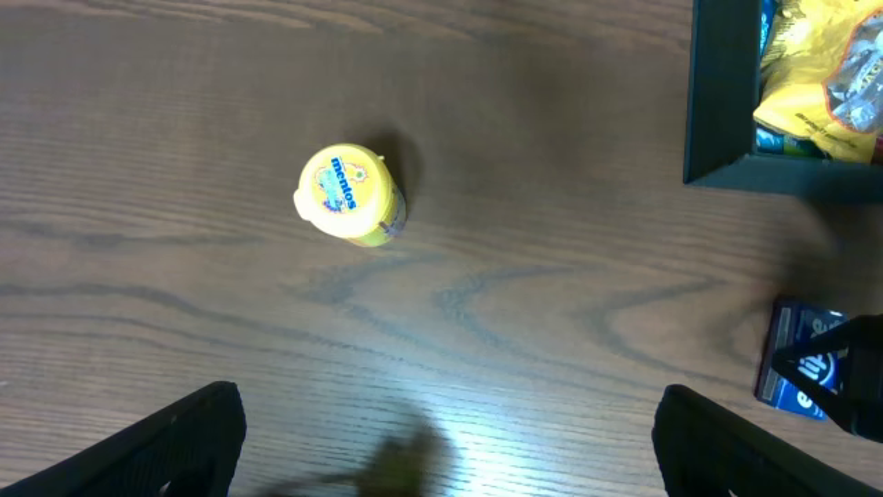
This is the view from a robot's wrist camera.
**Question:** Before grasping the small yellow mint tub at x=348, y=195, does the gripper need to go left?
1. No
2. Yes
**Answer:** 2

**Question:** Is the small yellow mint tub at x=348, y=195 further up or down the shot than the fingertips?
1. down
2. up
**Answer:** 2

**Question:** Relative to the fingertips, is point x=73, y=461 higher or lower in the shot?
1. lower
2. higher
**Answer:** 1

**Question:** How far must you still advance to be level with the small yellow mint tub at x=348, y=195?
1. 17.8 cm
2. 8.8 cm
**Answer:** 1

